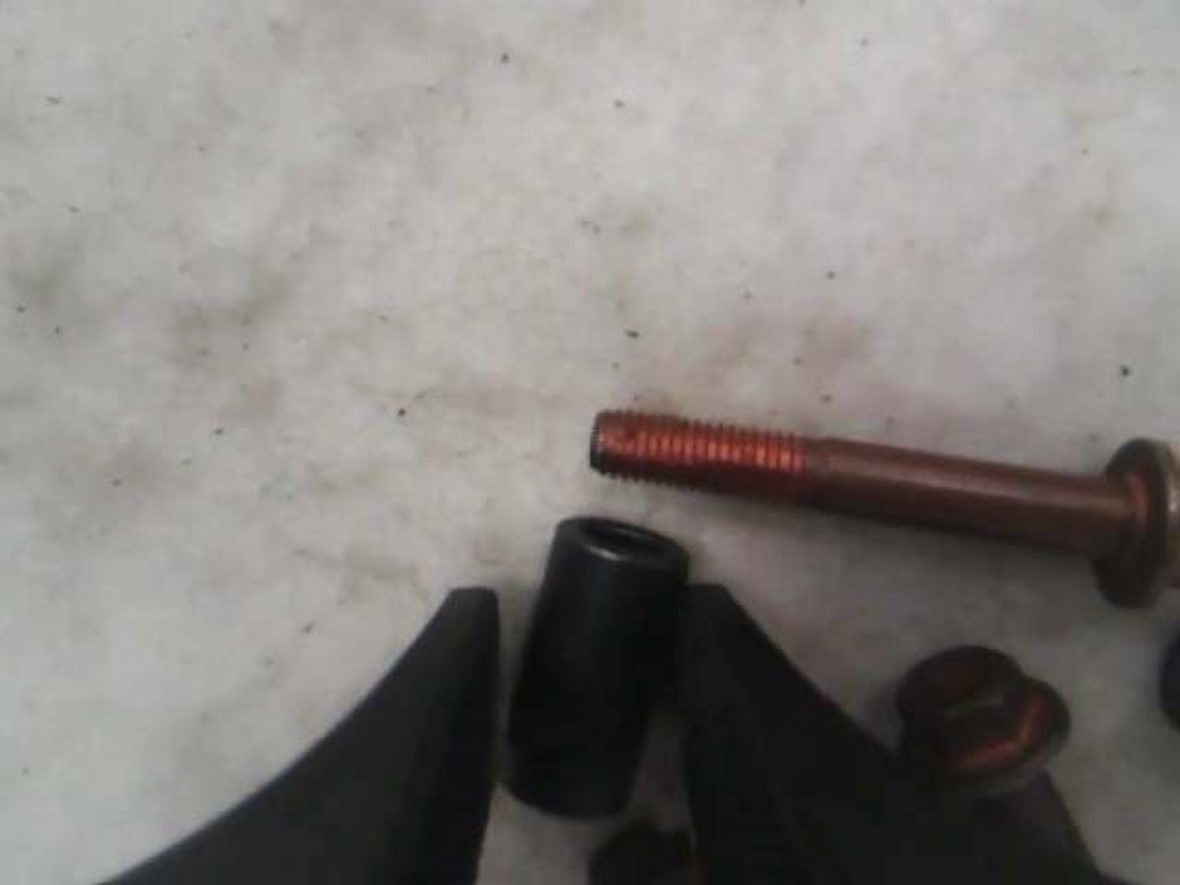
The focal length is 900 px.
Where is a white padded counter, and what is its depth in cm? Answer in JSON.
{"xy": [277, 277], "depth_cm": 12.4}
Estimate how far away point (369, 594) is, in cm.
12.6
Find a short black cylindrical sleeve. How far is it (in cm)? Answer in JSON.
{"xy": [596, 664], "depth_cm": 11.0}
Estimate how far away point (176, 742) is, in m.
0.130
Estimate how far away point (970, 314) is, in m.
0.116
